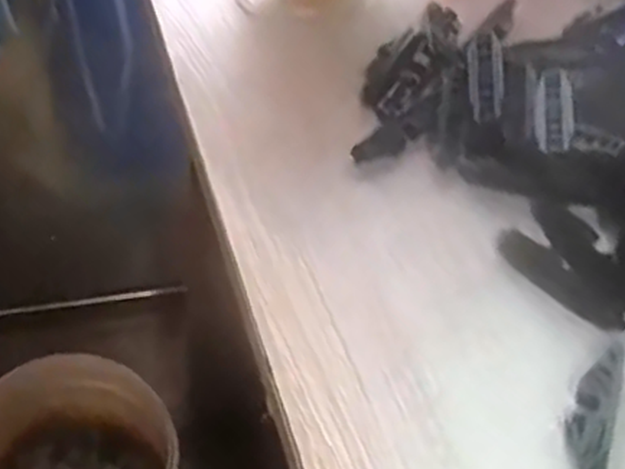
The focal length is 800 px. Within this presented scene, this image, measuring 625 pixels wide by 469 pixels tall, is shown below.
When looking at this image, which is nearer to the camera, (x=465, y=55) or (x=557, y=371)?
(x=557, y=371)

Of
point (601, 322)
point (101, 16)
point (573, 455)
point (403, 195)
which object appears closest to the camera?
point (573, 455)

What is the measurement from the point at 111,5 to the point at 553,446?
98.7 cm

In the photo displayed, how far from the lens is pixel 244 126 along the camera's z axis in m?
0.551

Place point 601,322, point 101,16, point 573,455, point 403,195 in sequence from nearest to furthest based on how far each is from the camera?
1. point 573,455
2. point 601,322
3. point 403,195
4. point 101,16

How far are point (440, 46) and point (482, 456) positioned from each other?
0.290 meters

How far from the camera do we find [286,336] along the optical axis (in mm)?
454

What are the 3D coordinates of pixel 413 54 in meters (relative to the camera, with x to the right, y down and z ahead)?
(0.066, -0.124, 0.588)

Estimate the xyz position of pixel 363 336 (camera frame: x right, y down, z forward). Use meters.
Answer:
(0.027, 0.058, 0.461)

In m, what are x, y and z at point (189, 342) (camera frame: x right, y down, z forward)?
(-0.198, 0.175, 1.282)

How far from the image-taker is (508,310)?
0.482m

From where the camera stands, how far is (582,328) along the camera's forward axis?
476 millimetres

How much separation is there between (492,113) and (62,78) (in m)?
0.875

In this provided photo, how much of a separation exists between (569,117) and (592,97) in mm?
35

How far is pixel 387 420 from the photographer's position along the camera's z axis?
16.94 inches

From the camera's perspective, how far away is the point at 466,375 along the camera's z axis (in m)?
0.453

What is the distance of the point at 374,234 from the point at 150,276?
0.852 m

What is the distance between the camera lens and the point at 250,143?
1.783 feet

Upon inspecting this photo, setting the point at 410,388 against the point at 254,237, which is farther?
the point at 254,237

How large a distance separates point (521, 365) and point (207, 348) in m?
0.863

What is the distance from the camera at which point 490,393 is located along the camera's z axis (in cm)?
44.8

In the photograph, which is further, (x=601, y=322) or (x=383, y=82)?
(x=383, y=82)

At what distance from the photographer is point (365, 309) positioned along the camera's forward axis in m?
0.475
